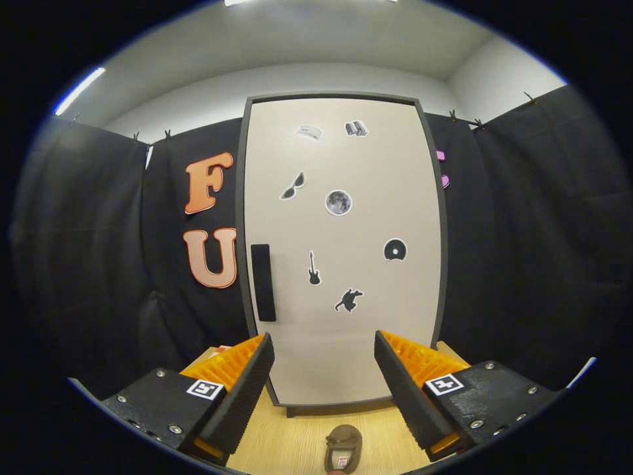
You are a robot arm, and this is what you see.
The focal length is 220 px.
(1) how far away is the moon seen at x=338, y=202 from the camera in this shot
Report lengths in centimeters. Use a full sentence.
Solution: The moon seen at x=338, y=202 sits 33.4 centimetres from the camera.
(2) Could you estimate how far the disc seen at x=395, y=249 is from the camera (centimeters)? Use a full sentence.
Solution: The z-distance from the camera to the disc seen at x=395, y=249 is 33.4 centimetres.
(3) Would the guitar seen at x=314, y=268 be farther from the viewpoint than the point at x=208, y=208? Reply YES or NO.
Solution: NO
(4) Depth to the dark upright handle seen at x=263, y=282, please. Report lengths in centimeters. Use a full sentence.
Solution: The distance from the camera to the dark upright handle seen at x=263, y=282 is 31.6 centimetres.
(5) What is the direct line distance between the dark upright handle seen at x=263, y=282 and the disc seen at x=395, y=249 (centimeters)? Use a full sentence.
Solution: The dark upright handle seen at x=263, y=282 and the disc seen at x=395, y=249 are 21.7 centimetres apart.
